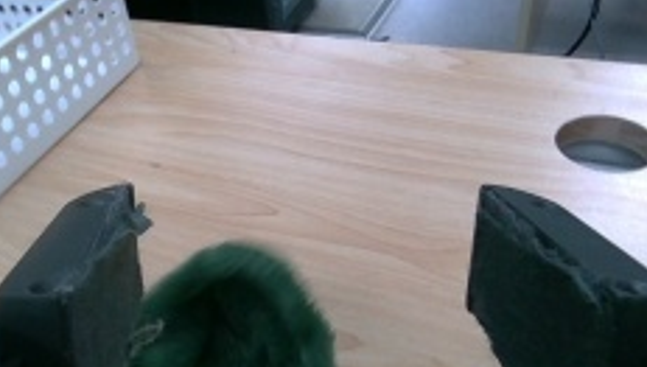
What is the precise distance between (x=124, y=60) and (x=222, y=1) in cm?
105.1

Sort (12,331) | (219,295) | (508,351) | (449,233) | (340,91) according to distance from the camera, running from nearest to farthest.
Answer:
(12,331) < (508,351) < (219,295) < (449,233) < (340,91)

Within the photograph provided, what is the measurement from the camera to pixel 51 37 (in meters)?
0.362

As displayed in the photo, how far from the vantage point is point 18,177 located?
0.359 m

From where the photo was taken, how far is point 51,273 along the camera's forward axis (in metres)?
0.069

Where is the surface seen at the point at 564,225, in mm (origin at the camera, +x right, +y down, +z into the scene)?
(32, 6, 86)

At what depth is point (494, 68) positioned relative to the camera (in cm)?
40.8

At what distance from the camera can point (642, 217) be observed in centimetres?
29.8

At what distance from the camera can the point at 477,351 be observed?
25.0cm

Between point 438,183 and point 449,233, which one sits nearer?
point 449,233

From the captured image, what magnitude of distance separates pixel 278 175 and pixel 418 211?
81 mm

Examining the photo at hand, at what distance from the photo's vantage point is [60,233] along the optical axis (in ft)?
0.261

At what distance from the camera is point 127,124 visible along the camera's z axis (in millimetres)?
398

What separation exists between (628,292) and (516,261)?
1.8 cm

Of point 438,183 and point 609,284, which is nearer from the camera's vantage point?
point 609,284

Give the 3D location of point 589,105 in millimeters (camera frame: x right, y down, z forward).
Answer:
(151, -45, 369)

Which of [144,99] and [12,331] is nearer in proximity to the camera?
[12,331]

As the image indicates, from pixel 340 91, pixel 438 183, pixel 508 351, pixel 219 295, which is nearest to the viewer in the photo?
pixel 508 351

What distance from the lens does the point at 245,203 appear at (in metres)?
0.329

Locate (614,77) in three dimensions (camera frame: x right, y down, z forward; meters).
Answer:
(0.173, -0.064, 0.387)

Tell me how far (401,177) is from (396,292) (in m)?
0.079

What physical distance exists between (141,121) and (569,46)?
56.64 inches
